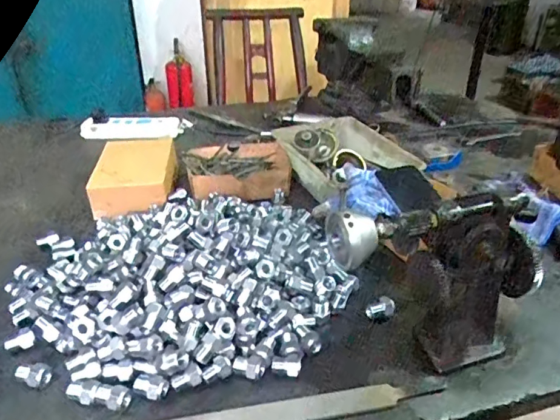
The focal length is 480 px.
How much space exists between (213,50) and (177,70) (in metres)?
0.37

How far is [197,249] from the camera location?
54.6cm

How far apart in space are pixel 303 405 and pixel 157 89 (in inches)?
87.43

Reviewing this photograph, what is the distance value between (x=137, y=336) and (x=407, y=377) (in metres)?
0.28

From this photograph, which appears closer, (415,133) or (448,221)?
(448,221)

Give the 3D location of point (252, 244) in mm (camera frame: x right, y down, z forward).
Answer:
(-33, 41, 582)

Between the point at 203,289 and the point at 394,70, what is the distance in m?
0.81

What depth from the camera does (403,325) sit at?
0.54 metres

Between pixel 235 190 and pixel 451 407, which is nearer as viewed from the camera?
pixel 451 407

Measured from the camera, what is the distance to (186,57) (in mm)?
2429

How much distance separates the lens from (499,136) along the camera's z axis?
1110mm

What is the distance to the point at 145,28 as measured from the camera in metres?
2.37

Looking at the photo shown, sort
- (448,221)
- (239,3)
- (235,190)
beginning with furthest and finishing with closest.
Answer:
(239,3) > (235,190) > (448,221)

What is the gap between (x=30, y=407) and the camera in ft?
1.52

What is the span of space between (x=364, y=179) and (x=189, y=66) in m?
1.86

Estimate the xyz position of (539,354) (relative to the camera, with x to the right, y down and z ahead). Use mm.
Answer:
(281, 157, 525)

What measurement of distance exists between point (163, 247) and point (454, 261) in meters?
0.31

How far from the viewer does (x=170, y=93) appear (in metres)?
2.41

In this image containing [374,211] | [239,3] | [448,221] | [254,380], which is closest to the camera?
[448,221]

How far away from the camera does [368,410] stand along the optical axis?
0.45 metres

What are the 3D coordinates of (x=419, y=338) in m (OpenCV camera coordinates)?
(0.149, 0.138, 0.517)

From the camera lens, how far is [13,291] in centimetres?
58.3

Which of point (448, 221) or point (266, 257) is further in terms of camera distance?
point (266, 257)
